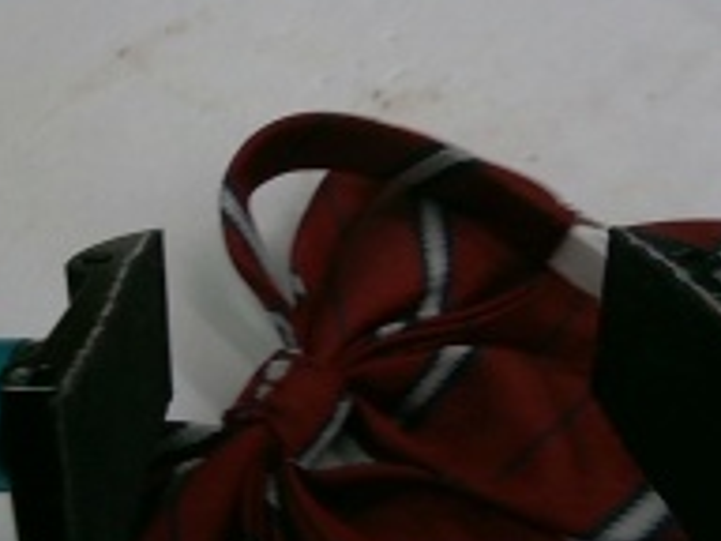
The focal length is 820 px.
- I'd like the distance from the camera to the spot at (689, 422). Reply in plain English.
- The camera sees the spot at (689, 422) at a depth of 85 mm.
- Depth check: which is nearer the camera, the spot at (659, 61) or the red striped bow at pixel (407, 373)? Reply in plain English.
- Of the spot at (659, 61) and the red striped bow at pixel (407, 373), the lower depth value goes to the red striped bow at pixel (407, 373).
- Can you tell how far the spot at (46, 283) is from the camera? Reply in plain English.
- In camera coordinates, the spot at (46, 283) has a depth of 164 mm.
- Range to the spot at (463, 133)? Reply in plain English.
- From where the picture was taken, the spot at (463, 133) is about 193 mm away.
